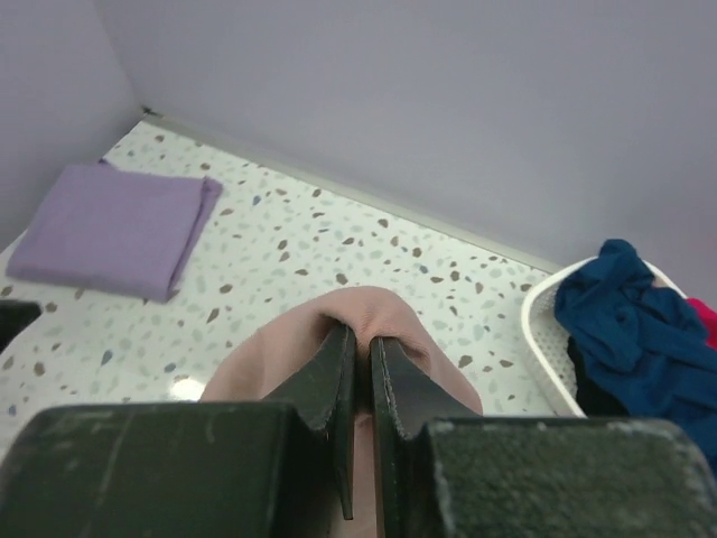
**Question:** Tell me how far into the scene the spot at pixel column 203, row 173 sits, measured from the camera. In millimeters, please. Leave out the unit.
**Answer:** 768

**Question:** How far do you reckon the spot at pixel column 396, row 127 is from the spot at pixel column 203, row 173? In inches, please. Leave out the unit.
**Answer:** 14

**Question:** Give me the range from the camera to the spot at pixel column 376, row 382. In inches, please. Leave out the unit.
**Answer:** 4

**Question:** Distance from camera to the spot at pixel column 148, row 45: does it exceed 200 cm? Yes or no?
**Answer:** no

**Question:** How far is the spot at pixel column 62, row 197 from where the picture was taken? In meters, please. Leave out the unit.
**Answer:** 0.69

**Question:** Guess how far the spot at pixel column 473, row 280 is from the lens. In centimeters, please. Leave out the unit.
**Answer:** 69

